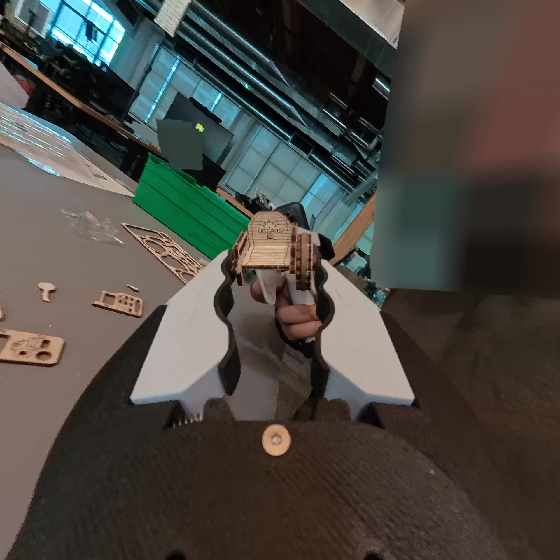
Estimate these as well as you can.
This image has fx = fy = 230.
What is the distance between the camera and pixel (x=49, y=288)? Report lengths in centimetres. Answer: about 18.0 cm
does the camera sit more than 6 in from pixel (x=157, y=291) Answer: yes
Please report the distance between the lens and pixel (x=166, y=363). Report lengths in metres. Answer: about 0.071 m
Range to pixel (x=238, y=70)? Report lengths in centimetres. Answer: about 458.3 cm
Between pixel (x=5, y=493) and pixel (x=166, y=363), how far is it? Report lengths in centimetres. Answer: about 9.7 cm
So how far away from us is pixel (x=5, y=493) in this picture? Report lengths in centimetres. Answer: about 9.2 cm
